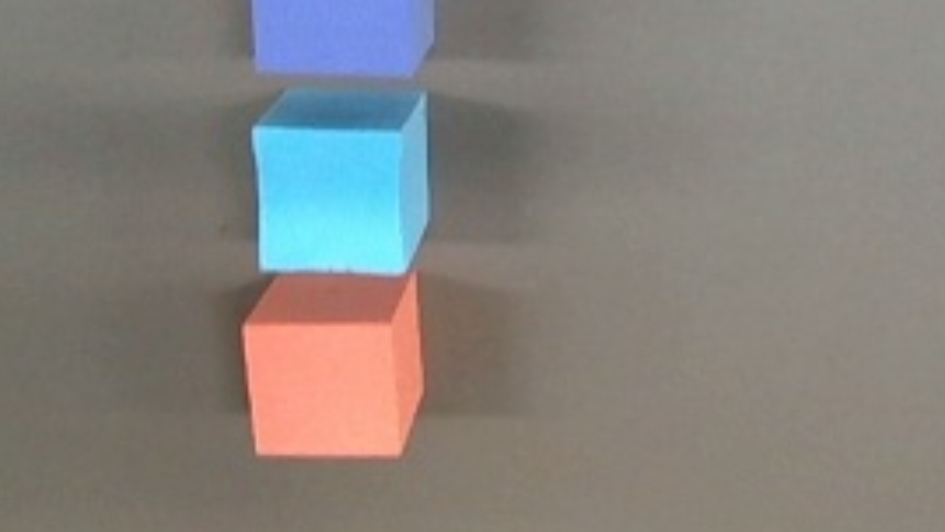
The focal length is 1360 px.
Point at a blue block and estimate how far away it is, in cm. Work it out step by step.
Location: (341, 159)
Opposite edges: (257, 182), (425, 182)
Apparent span = 425 − 257 = 168 px
Actual span ≈ 6.7 cm
Depth = focal length × actual span / apparent span = 1360 × 6.7 / 168 = 54.2 cm
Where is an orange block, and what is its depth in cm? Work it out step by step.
Location: (334, 344)
Opposite edges: (246, 365), (421, 365)
Apparent span = 421 − 246 = 175 px
Actual span ≈ 7.3 cm
Depth = focal length × actual span / apparent span = 1360 × 7.3 / 175 = 56.7 cm
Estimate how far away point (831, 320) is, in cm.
60.5
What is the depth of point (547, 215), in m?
0.594
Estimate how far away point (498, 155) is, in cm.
58.7
